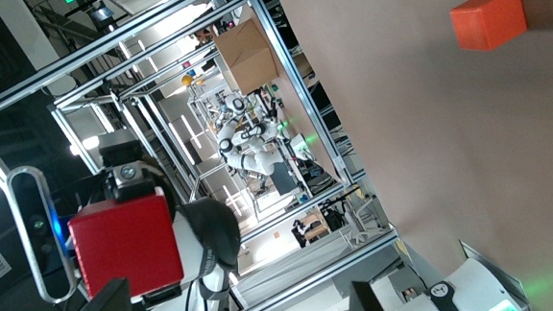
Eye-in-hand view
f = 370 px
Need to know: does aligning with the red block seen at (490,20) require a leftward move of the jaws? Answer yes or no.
No
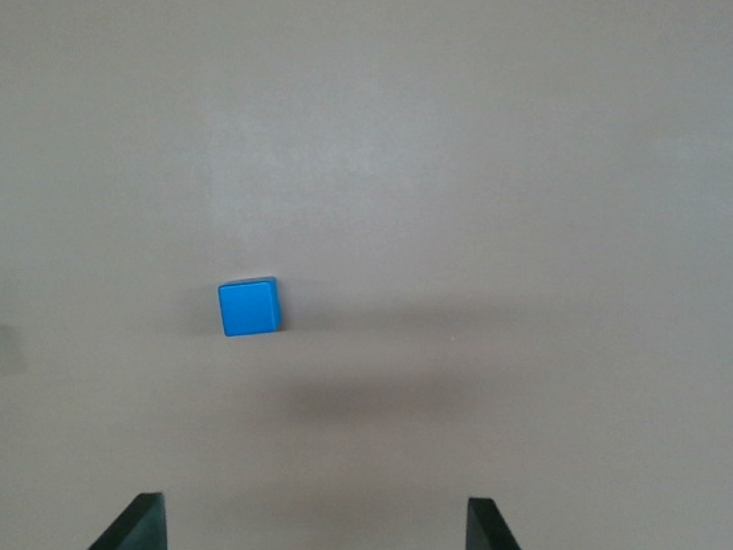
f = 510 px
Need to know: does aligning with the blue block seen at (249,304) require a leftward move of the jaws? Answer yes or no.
Yes
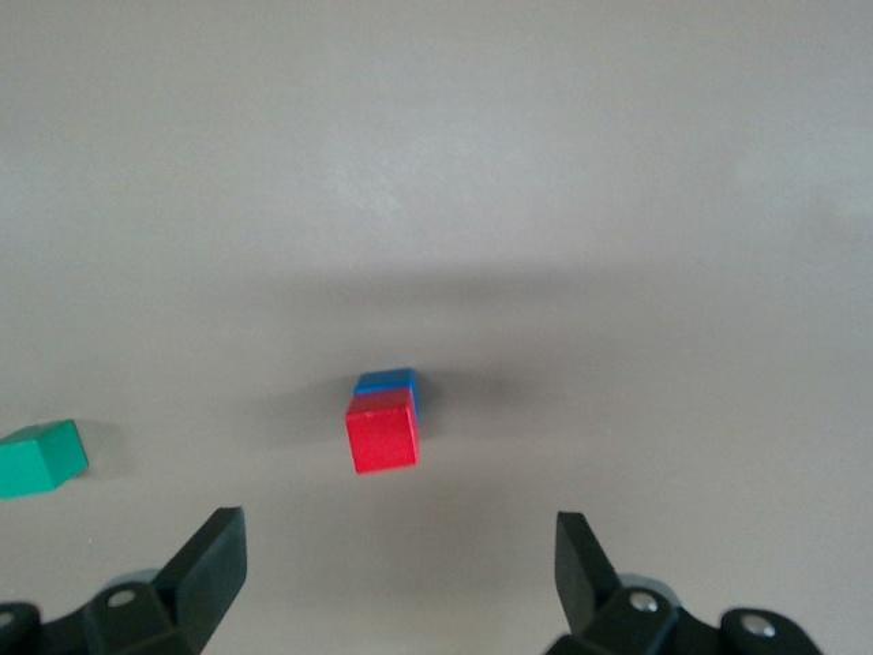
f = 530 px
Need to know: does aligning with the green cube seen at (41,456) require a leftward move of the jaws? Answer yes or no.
Yes
